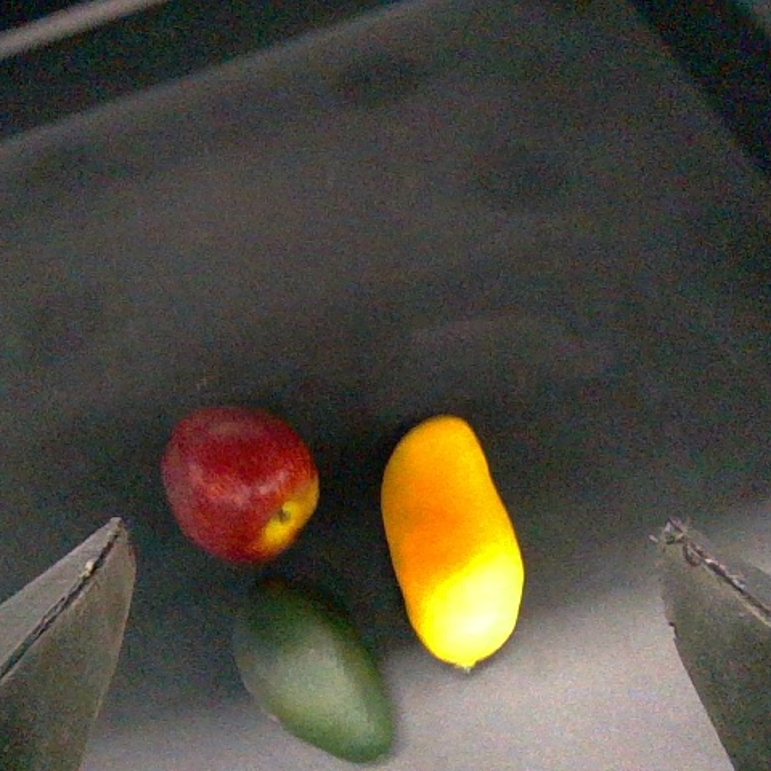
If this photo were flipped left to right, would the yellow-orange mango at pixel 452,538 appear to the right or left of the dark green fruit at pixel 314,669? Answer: left
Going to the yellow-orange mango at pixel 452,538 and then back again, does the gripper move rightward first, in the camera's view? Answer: yes
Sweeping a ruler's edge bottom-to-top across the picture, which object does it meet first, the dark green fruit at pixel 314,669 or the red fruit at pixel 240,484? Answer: the dark green fruit
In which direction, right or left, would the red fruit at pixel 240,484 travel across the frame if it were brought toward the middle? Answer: right
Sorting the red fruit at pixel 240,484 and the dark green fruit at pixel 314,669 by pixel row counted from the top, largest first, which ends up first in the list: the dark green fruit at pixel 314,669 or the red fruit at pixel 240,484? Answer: the dark green fruit
